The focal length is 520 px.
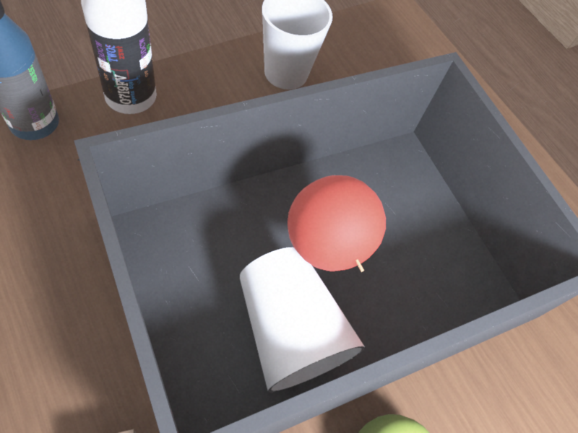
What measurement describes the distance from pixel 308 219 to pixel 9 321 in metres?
0.283

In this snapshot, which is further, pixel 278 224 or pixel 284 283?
pixel 278 224

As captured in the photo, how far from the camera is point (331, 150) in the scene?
23.29 inches

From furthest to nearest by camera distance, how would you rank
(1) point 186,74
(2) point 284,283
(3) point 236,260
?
1. (1) point 186,74
2. (3) point 236,260
3. (2) point 284,283

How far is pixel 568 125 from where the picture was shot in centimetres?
190.1

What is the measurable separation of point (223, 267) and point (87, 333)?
0.447 ft

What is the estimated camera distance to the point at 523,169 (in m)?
0.487

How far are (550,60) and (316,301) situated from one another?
203.7cm

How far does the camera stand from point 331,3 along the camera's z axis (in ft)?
6.703

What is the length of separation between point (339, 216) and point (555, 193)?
208 mm

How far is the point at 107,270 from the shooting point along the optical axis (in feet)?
1.641

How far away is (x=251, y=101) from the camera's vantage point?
1.542ft

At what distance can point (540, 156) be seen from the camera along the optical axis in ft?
2.122

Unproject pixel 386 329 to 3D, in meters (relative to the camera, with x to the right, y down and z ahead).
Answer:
(0.094, 0.109, 0.508)

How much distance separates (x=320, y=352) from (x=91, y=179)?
0.223 m

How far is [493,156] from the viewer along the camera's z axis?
51.8 centimetres

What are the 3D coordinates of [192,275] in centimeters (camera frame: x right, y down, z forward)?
(-9.3, 5.7, 50.7)

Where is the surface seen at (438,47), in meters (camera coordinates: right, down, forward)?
(0.204, -0.231, 0.716)

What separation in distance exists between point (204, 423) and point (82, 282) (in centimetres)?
17.4

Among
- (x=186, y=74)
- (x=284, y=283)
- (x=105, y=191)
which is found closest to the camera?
(x=284, y=283)

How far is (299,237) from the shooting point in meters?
0.425

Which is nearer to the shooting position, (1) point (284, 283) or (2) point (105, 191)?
(1) point (284, 283)

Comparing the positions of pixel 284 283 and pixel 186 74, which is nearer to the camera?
pixel 284 283
